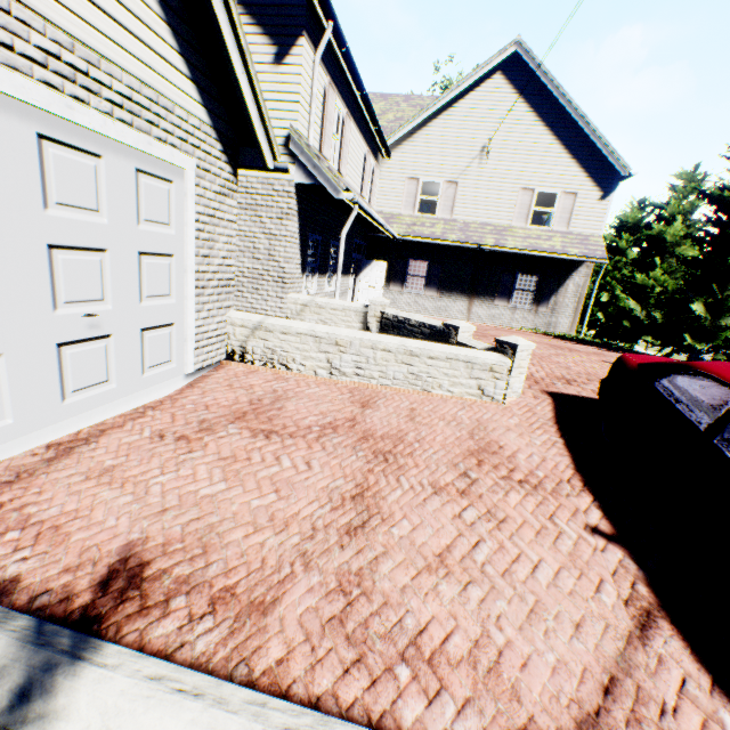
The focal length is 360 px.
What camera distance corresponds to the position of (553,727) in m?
2.26

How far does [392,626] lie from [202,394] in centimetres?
415

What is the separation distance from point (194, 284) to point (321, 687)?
496 cm

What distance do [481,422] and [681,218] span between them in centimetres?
2498

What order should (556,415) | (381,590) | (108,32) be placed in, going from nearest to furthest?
(381,590) → (108,32) → (556,415)

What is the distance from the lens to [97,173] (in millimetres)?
3674

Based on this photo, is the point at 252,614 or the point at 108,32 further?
the point at 108,32

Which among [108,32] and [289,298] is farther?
[289,298]

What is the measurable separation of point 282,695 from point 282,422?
10.0 feet

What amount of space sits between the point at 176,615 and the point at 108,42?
16.5 ft

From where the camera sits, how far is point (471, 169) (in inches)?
635

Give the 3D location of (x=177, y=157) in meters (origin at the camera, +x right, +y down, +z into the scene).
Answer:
(-2.37, -2.61, 4.60)

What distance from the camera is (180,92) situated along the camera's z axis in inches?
176

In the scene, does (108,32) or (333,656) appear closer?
(333,656)

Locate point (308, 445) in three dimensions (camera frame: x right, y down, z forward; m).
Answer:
(-0.69, 0.98, 4.45)

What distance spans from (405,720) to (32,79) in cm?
534

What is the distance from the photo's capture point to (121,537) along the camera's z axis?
2.97 m

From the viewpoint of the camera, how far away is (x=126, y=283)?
4234 mm

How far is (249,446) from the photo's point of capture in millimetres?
4328

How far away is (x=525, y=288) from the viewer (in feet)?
67.3

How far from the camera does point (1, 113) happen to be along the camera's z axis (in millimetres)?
2834

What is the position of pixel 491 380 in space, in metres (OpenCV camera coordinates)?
(1.98, 0.24, 5.73)

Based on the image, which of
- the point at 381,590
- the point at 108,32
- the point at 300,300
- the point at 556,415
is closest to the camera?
the point at 381,590
